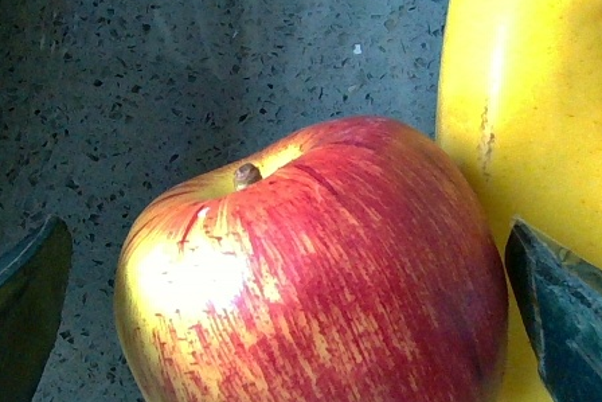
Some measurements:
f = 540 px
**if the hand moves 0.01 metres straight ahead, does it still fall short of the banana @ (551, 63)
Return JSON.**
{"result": true}

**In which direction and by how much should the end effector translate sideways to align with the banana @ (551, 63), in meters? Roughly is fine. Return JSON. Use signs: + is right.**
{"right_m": 0.06}

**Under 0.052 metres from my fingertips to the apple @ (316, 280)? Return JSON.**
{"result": true}

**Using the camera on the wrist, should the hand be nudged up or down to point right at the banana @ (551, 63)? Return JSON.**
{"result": "up"}

